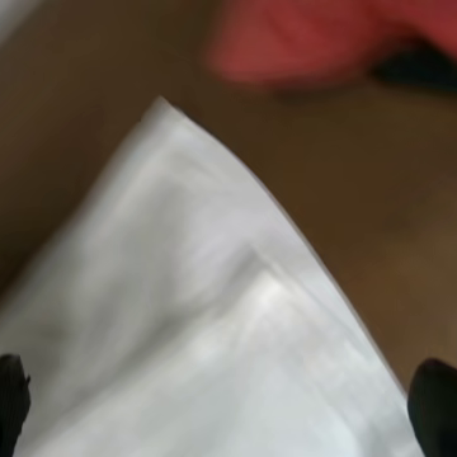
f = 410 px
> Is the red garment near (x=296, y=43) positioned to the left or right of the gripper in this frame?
right
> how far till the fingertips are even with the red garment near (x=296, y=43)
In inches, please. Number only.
10.1
